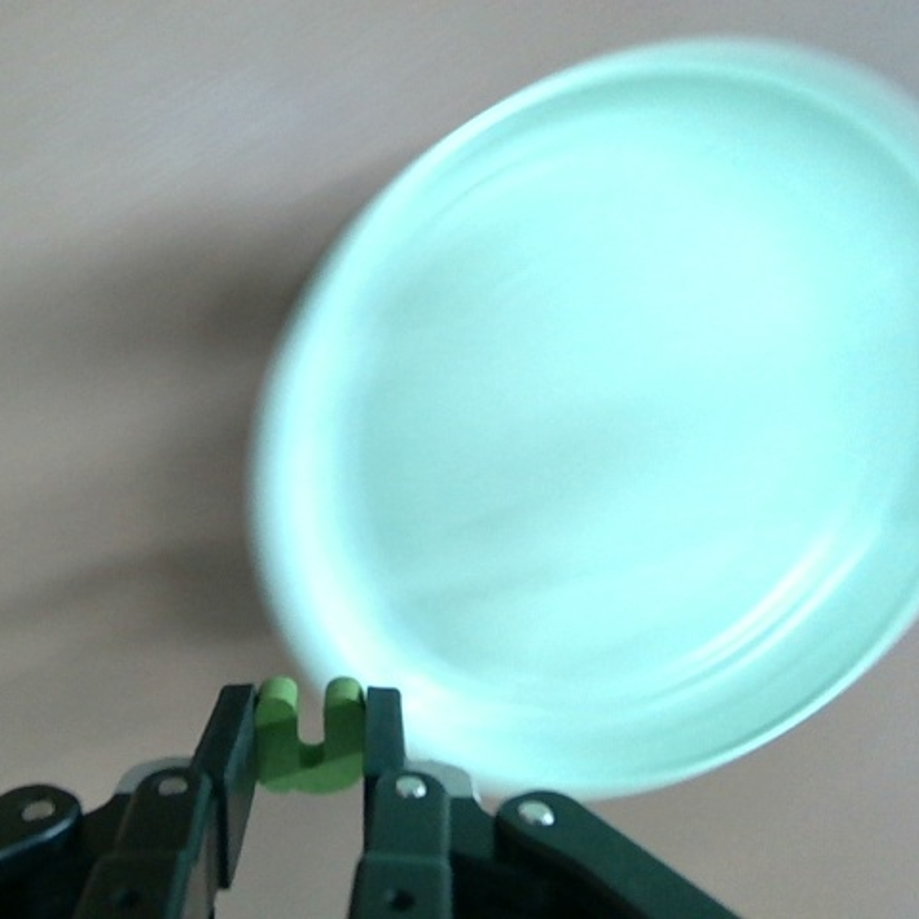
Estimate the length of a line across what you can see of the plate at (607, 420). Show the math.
Real size ≈ 19.7 cm
Opposite edges: (611, 58), (611, 795)
Size in pixels = 795 - 58 = 737 px
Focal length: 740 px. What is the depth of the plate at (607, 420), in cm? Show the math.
Distance = focal length * real size / size in pixels = 740 * 19.7 / 737 = 19.8 cm
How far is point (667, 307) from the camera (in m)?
0.198
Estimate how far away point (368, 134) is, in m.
0.181
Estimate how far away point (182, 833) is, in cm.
10.3
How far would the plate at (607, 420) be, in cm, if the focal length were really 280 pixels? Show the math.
Distance = focal length * real size / size in pixels = 280 * 19.7 / 737 = 7.5 cm
